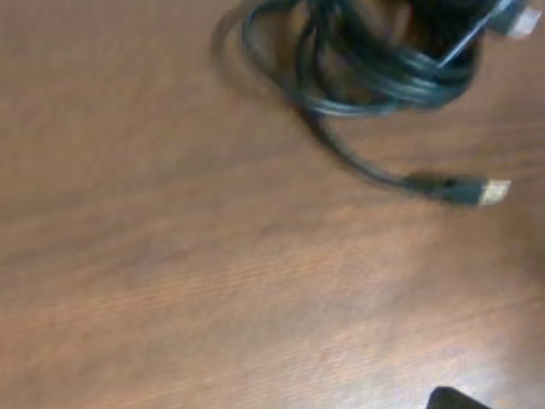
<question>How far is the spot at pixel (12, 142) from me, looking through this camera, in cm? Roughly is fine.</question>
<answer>24 cm.</answer>
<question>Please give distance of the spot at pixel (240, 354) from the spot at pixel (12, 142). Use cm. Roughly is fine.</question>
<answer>15 cm.</answer>
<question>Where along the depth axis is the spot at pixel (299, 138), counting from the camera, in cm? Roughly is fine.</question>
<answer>30 cm.</answer>
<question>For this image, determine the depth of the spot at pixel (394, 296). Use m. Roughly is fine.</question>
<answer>0.29 m.</answer>
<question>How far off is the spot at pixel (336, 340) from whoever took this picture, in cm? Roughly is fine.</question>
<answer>27 cm.</answer>
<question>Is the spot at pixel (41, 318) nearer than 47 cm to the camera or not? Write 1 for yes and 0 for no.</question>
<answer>1</answer>
